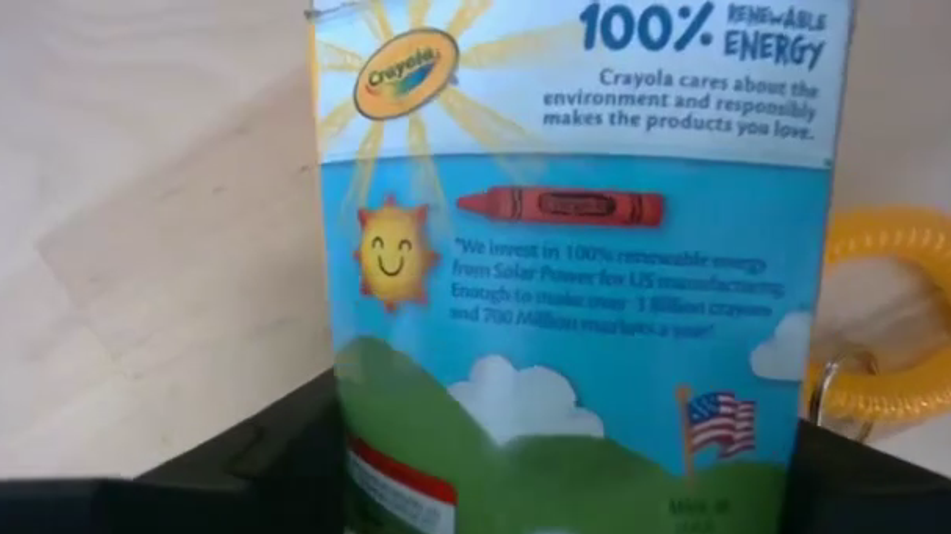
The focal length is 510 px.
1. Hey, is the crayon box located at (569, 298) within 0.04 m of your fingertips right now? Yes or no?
No
